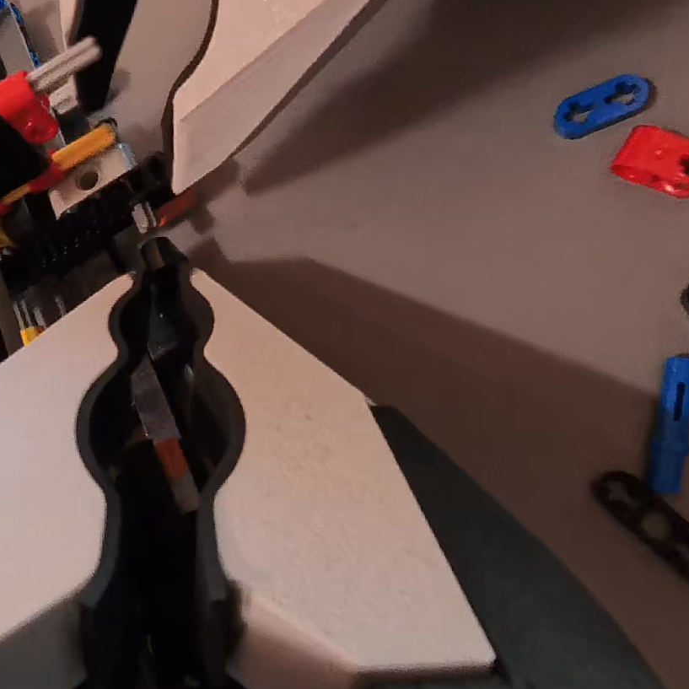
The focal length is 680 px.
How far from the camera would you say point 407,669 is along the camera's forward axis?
6.7 centimetres

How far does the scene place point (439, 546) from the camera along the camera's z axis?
0.263ft

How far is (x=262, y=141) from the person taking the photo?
16.1cm

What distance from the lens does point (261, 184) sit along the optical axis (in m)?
0.16

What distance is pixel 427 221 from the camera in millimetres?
154

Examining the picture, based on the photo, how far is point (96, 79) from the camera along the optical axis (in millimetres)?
136

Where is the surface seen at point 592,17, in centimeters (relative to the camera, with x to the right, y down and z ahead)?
(4.5, -6.5, 15.4)

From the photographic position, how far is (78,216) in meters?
0.14

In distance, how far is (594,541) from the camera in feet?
0.47

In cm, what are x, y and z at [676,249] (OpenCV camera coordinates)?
(5.7, -1.8, 14.7)

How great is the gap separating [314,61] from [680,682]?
0.12 metres
